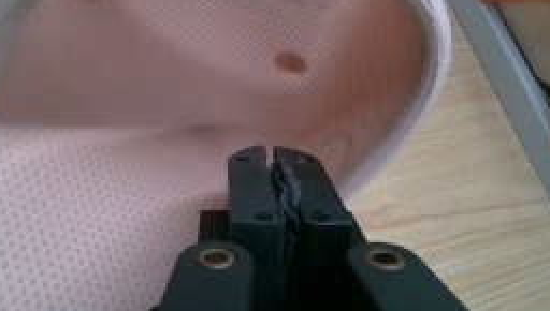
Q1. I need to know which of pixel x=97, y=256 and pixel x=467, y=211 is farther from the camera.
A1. Pixel x=467, y=211 is the farther one.

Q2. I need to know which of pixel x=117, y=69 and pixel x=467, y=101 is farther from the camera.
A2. Pixel x=467, y=101 is the farther one.

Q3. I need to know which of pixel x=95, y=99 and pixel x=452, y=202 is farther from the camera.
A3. Pixel x=452, y=202 is the farther one.

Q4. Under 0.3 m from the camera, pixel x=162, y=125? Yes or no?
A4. yes

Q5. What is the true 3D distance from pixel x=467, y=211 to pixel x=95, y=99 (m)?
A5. Around 0.145 m.

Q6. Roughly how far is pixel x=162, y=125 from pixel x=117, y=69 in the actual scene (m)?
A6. 0.020 m

